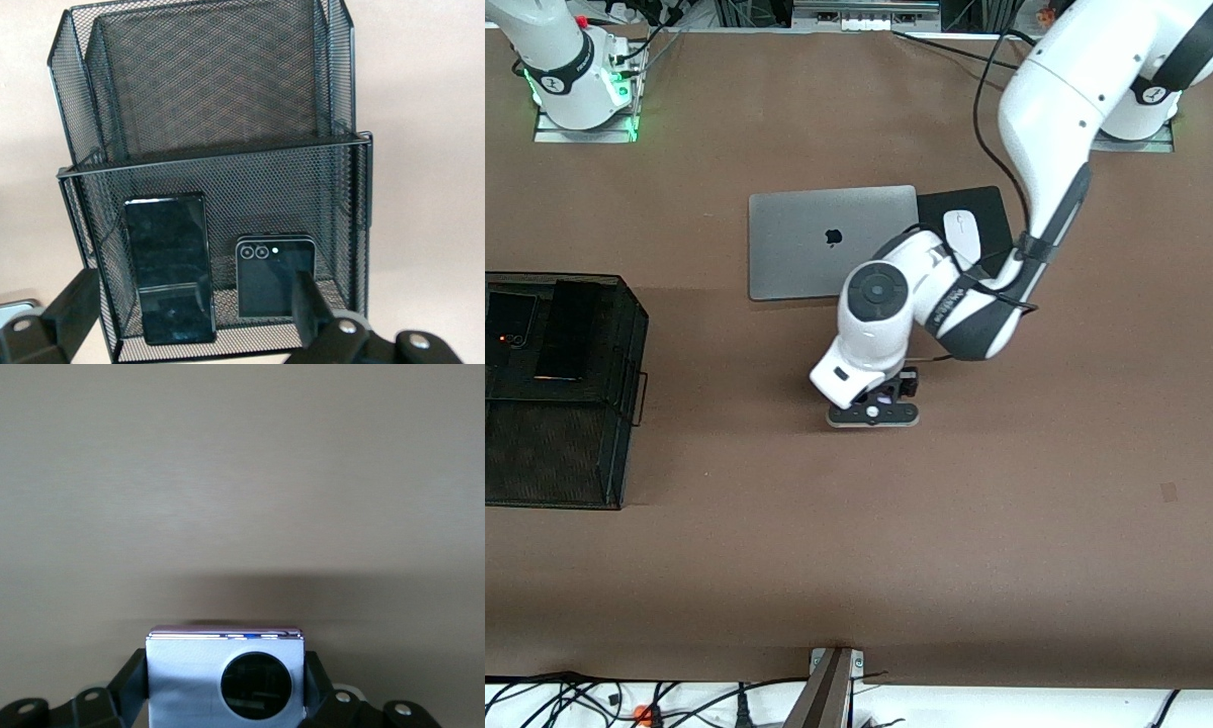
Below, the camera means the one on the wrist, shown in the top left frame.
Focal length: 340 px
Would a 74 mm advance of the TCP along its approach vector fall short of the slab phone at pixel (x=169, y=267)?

yes

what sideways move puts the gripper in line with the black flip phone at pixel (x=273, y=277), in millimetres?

right 59 mm

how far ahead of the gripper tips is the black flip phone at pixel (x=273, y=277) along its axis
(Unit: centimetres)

13.2 cm

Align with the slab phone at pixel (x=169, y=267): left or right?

left

